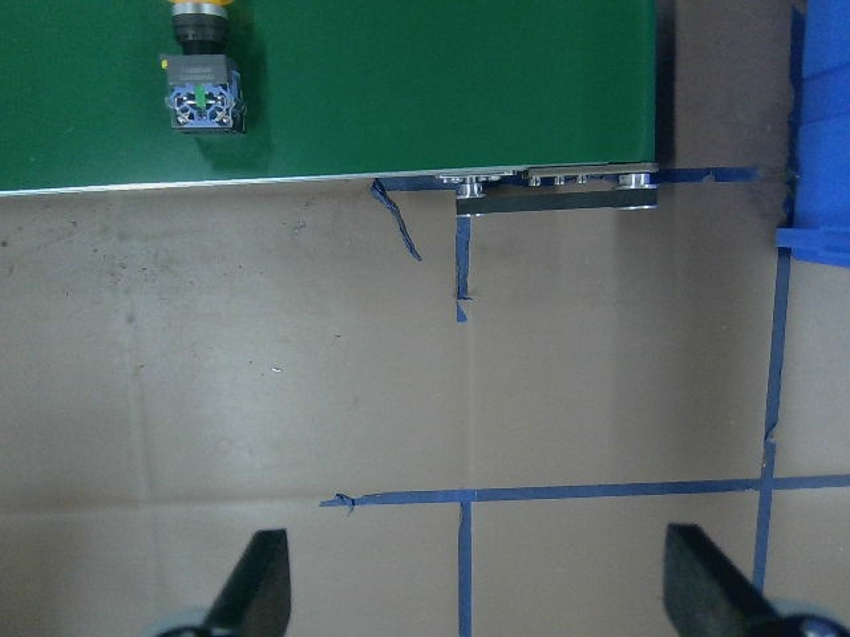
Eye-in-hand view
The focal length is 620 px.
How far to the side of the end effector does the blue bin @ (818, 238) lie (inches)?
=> Seen from the wrist camera, the blue bin @ (818, 238) is offset from the fingertips by 9.6 inches to the right.
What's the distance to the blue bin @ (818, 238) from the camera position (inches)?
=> The scene depth at the blue bin @ (818, 238) is 15.9 inches.
